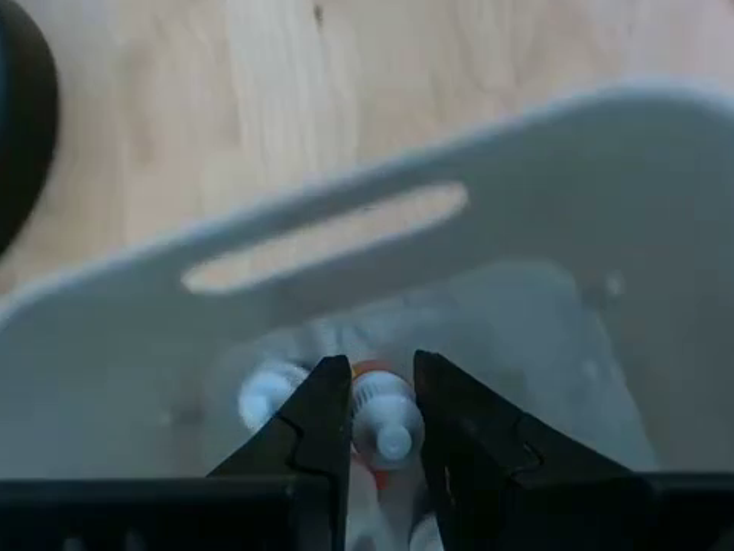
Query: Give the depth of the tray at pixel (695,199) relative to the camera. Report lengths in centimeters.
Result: That's 14.3 centimeters.
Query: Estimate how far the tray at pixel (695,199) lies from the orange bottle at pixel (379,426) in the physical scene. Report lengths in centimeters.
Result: I'd say 11.5 centimeters.
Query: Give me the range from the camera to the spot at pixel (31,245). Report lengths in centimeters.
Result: That's 17.0 centimeters.
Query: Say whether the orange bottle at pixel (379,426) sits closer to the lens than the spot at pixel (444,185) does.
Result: yes
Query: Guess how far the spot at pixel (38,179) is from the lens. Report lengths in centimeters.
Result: It's 17.2 centimeters away.
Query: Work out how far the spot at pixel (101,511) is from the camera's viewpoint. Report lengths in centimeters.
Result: 3.3 centimeters from the camera.
